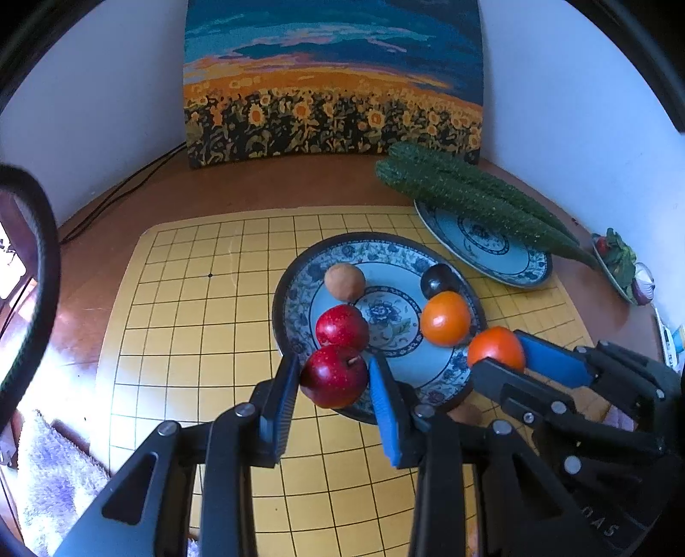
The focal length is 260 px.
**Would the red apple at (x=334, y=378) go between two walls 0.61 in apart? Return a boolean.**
false

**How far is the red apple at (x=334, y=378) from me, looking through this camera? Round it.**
11 cm

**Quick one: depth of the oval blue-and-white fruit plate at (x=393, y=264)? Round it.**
21 cm

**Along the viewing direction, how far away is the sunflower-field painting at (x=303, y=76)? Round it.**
27 cm

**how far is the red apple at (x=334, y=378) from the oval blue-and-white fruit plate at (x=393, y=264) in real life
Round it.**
12 cm

